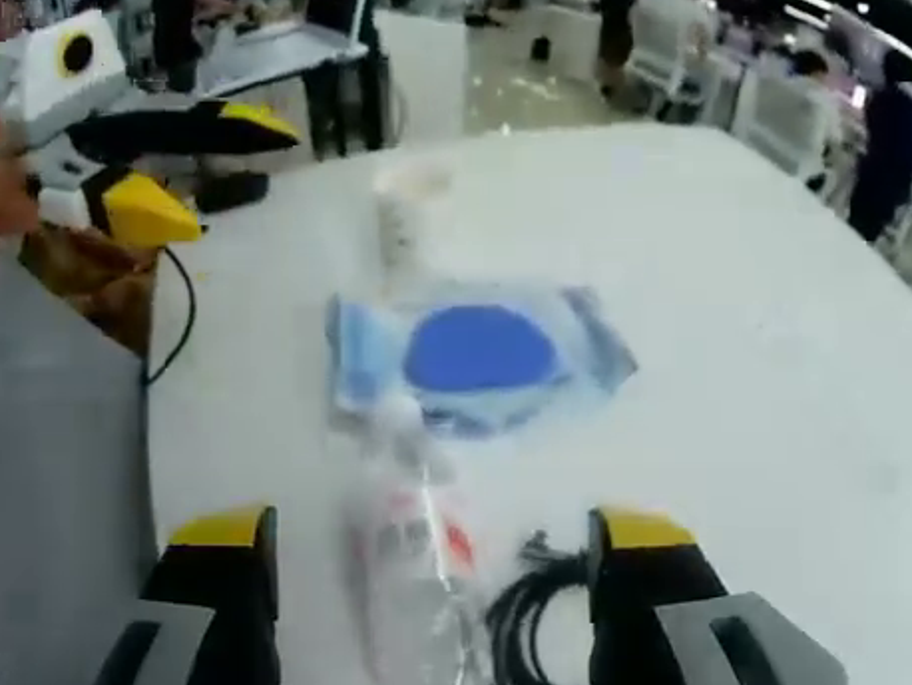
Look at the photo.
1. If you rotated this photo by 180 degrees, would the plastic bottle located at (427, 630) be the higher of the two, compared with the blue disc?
yes
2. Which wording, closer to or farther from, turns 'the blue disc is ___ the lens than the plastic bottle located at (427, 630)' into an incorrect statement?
closer to
